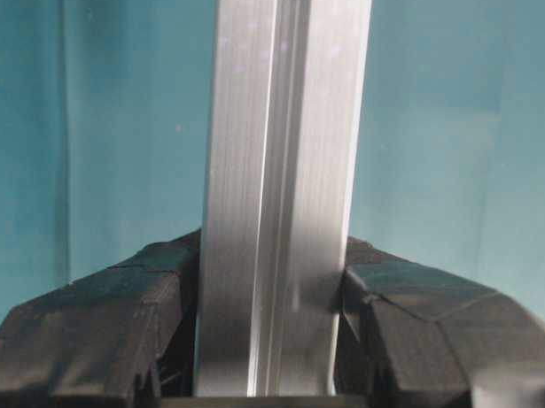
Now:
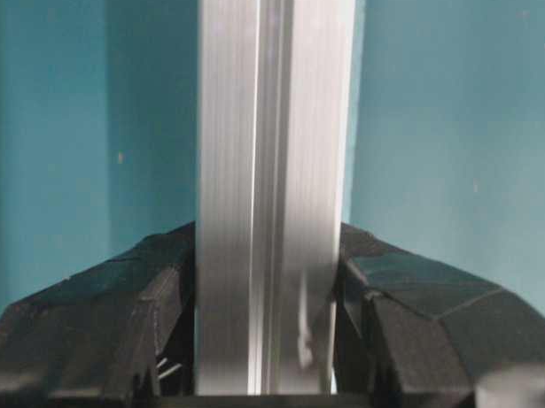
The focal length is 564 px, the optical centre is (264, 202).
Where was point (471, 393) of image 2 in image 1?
on the gripper
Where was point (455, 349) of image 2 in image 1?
on the gripper
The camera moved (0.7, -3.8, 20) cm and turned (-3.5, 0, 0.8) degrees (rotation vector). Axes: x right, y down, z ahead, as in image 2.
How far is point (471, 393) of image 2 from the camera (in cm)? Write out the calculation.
Same point in image 1: it moves with the camera, so can't triangulate
Estimated depth ≈ 6.3 cm
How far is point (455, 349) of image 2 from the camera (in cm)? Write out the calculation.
Same point in image 1: it moves with the camera, so can't triangulate
Estimated depth ≈ 7.1 cm
